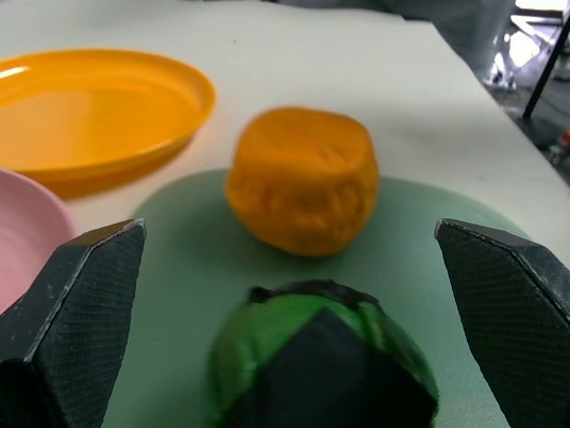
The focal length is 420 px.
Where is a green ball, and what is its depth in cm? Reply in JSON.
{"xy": [321, 366], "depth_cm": 9.5}
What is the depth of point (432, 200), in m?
0.237
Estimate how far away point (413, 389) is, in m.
0.096
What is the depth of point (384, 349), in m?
0.099
